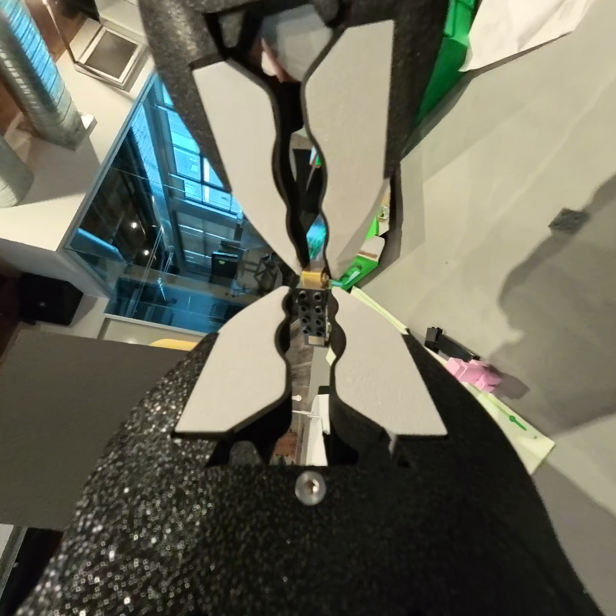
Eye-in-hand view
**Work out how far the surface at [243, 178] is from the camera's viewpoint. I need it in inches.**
About 4.3 inches.

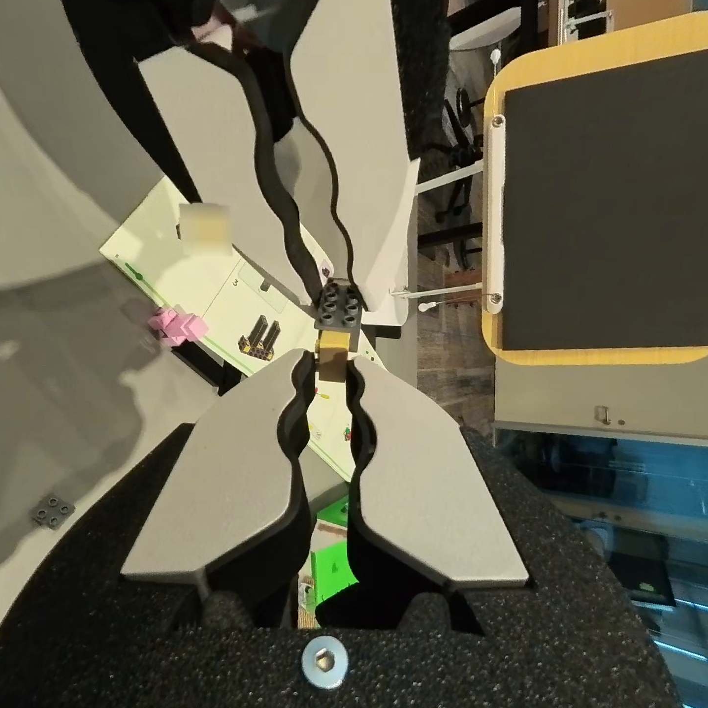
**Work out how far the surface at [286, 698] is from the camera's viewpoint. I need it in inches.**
About 1.7 inches.

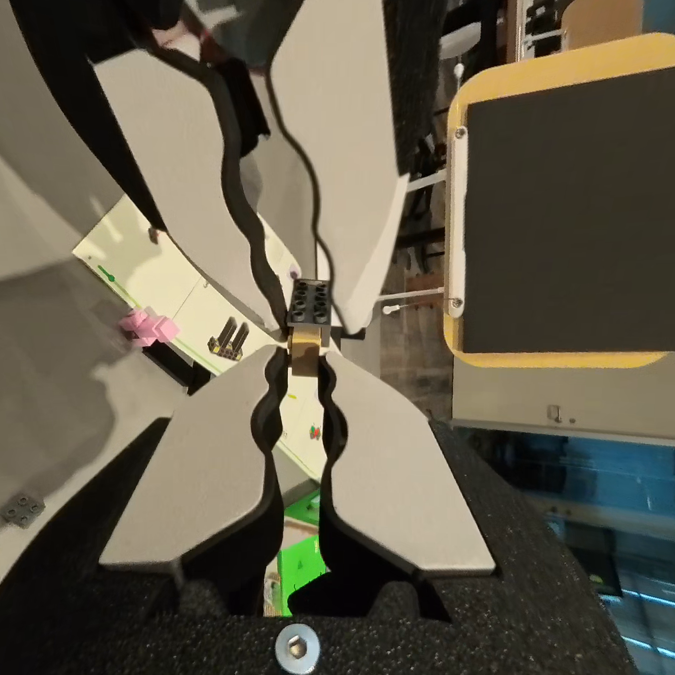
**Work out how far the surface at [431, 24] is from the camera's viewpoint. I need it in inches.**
About 3.6 inches.

